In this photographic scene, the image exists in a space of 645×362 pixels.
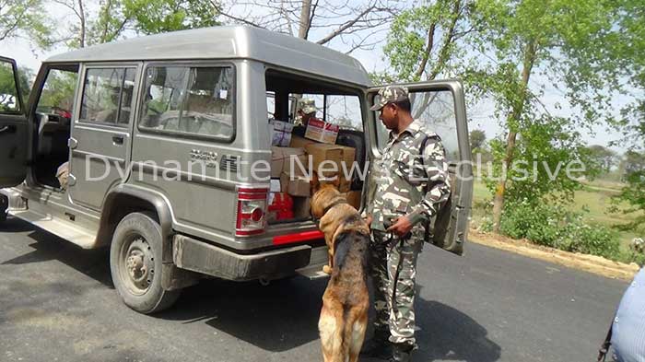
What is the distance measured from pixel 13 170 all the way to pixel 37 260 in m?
1.04

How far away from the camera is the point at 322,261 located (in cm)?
351

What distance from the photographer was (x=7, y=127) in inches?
185

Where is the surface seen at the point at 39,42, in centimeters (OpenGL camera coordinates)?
(-1151, 561, -1750)

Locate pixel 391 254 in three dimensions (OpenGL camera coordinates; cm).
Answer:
(49, -52, -306)

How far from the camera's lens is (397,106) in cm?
306

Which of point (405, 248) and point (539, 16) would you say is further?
point (539, 16)

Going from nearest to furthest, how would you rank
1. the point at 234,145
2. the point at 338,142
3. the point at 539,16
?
the point at 234,145 → the point at 338,142 → the point at 539,16

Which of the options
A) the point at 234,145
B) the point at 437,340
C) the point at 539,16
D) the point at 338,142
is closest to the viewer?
the point at 234,145

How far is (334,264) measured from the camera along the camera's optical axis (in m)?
2.96

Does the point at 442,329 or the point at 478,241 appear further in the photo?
the point at 478,241

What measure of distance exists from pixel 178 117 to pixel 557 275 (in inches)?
219

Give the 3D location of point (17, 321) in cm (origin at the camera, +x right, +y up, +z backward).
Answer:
(-233, -108, -329)

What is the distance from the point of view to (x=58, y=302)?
370 centimetres

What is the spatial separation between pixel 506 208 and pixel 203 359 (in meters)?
8.02

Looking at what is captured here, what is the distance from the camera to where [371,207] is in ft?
11.0

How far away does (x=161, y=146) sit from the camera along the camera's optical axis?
3.41 meters

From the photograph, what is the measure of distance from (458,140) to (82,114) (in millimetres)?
3558

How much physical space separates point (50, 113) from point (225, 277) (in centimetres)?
370

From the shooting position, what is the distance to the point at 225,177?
9.90 ft

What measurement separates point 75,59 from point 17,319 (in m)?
2.58

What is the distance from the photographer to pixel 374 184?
363 cm

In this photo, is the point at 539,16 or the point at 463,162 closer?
the point at 463,162
